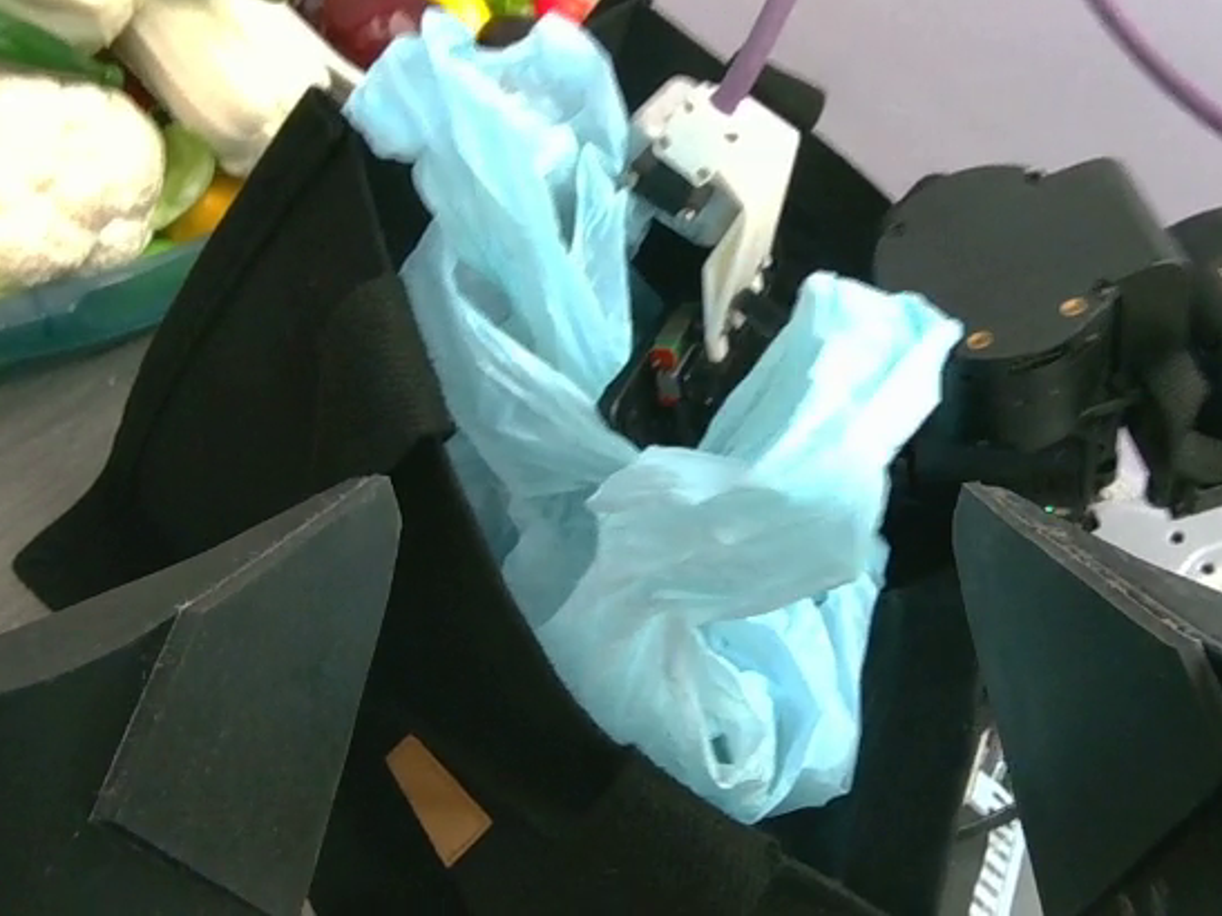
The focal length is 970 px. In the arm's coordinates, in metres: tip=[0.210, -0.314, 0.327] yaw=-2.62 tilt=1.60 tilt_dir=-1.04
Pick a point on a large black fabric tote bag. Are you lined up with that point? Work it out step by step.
Large black fabric tote bag: pixel (503, 816)
Spot straight below the gripper: (516, 686)
Gap right in the picture: about 0.008 m
Gap up in the picture: about -0.017 m
Picture right, in the arm's axes = (cos(yaw), sin(yaw)) = (cos(-2.62), sin(-2.62)) = (-0.867, -0.498)
Picture up, in the arm's axes = (-sin(yaw), cos(yaw)) = (0.498, -0.867)
Move = gap right * picture right + gap up * picture up = 0.008 * (-0.867, -0.498) + (-0.017) * (0.498, -0.867) = (-0.015, 0.011) m
Target = tip + move = (0.210, -0.314) + (-0.015, 0.011) = (0.195, -0.303) m
Distance to move = sqrt((-0.015)^2 + 0.011^2) = 0.019 m
Lined up (within 0.02 m)? 0.019 < 0.02, so yes
